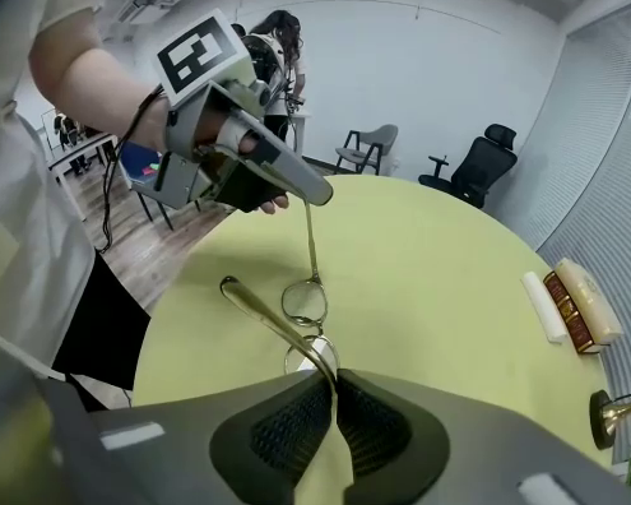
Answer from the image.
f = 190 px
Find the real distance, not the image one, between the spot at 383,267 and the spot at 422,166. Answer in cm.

about 224.2 centimetres

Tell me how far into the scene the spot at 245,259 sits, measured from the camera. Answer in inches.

about 10.4 inches

